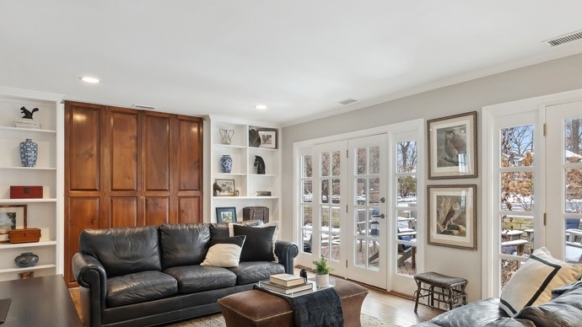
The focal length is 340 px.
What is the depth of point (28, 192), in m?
3.973
